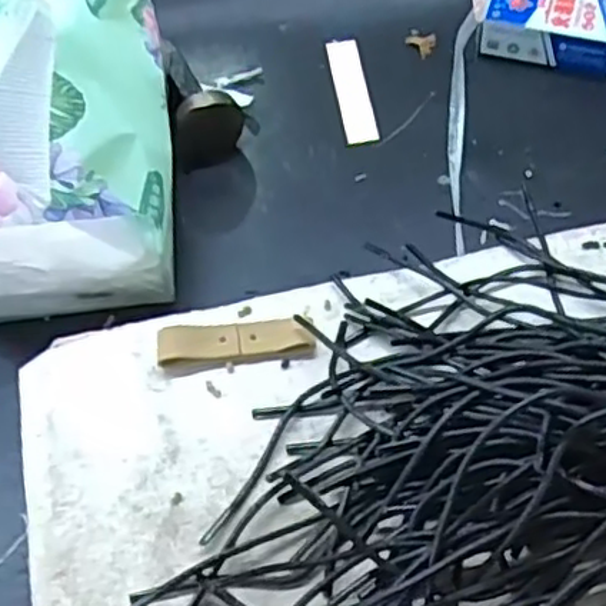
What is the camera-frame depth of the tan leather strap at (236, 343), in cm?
32.8
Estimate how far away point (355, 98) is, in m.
0.468
